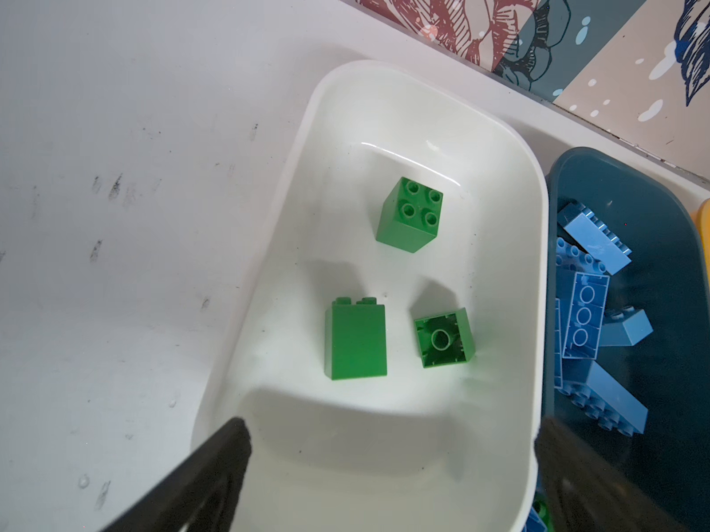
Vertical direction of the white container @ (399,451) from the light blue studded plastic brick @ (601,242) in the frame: down
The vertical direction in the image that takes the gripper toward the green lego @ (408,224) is up.
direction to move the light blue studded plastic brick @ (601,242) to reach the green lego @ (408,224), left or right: left
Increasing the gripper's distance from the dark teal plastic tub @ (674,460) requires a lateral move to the left.
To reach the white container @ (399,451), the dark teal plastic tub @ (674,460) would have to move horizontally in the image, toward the left.
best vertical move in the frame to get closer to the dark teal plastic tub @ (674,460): down
